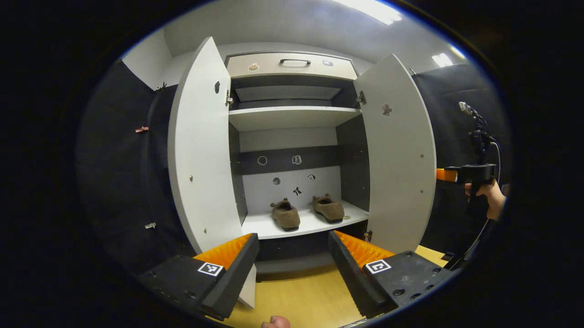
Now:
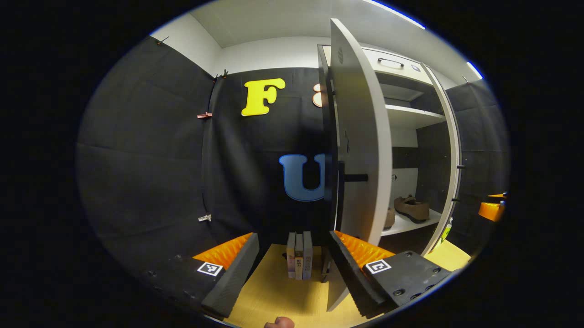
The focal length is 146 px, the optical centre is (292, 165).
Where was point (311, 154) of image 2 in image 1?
hidden
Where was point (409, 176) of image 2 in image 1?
[330, 175]
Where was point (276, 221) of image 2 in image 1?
hidden
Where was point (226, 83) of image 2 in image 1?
[163, 96]
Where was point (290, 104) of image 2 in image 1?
hidden
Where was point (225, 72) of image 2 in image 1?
[164, 84]
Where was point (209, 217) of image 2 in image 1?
[153, 225]
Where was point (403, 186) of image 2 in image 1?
[323, 185]
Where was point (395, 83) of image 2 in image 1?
[302, 82]
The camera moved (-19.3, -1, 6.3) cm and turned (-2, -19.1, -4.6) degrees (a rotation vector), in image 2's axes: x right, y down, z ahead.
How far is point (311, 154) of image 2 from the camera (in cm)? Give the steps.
In image 1: hidden, so can't triangulate
Depth ≈ 86.1 cm
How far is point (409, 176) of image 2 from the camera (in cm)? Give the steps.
In image 1: (330, 175)
Lens distortion: too large to triangulate
Depth ≈ 57.8 cm
